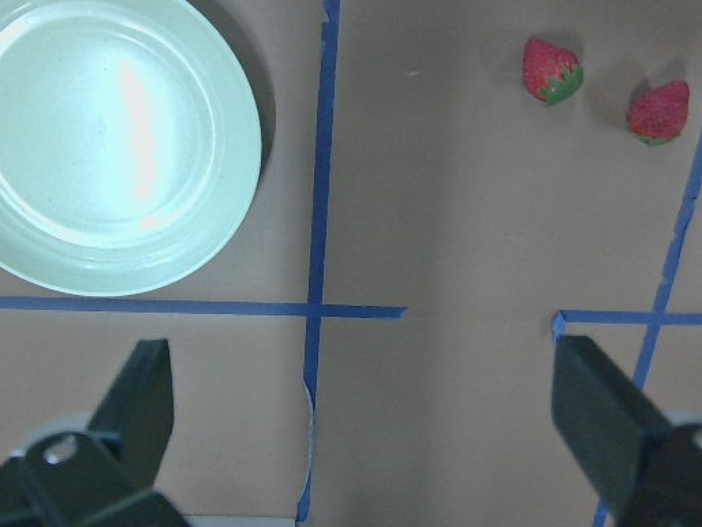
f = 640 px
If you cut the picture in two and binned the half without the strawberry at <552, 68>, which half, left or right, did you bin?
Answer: Left.
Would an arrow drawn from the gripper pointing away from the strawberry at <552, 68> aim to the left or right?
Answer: Left.
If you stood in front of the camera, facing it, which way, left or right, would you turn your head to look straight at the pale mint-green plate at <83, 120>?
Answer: Right.
